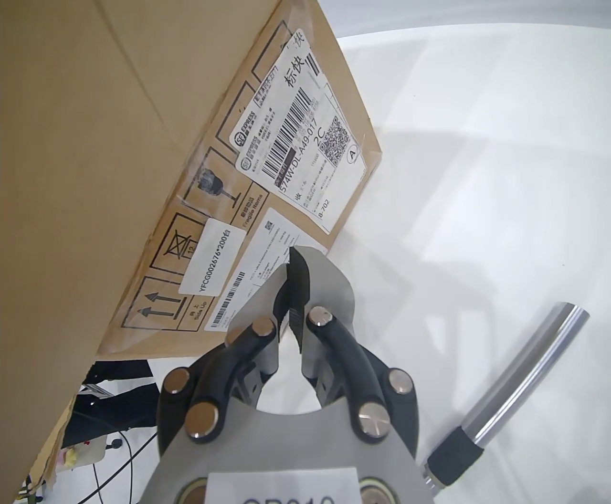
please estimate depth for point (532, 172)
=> approximately 156 mm
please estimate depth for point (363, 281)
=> approximately 211 mm
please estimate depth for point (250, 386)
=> approximately 78 mm
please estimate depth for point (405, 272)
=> approximately 192 mm
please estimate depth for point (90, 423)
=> approximately 716 mm
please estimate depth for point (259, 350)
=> approximately 76 mm
